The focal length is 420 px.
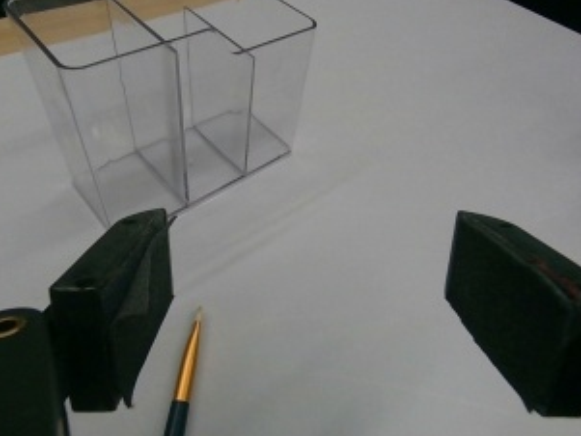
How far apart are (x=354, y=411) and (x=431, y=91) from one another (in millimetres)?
265

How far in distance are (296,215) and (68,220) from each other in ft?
0.41

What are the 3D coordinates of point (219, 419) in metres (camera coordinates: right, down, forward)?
(-0.029, 0.081, 0.167)

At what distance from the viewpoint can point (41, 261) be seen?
0.20 metres

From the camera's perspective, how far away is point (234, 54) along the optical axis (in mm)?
183

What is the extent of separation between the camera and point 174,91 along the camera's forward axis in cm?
17.2

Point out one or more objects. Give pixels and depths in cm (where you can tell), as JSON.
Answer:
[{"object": "clear organizer", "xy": [168, 93]}, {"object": "brush", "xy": [184, 379], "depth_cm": 17.0}]

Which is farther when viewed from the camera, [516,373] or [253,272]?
[253,272]

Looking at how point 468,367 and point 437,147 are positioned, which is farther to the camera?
point 437,147

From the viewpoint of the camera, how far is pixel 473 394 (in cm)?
19.0

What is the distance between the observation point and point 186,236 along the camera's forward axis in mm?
222

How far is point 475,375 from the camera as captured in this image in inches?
7.73

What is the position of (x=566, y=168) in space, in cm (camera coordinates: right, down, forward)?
(19.5, -3.5, 30.6)

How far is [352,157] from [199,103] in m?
0.12

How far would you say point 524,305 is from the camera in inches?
3.05

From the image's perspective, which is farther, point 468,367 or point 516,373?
point 468,367

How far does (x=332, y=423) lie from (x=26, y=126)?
251mm

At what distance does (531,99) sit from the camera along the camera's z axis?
0.36 meters
